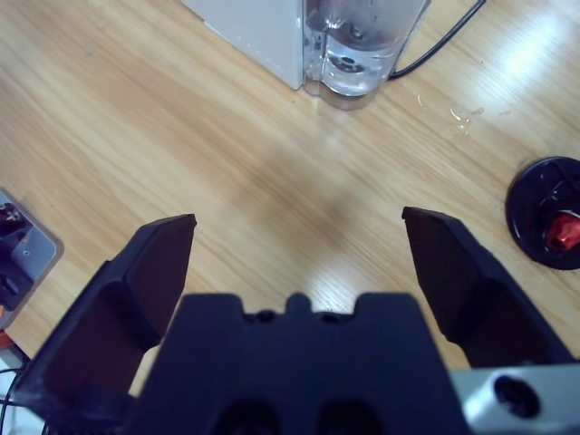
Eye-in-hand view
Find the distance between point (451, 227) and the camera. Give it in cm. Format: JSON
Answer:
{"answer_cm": 9.2}
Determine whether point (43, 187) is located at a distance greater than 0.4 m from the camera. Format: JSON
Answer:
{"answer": false}
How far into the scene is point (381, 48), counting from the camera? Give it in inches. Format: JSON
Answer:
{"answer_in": 7.4}
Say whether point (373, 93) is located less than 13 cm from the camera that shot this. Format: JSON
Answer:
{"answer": false}
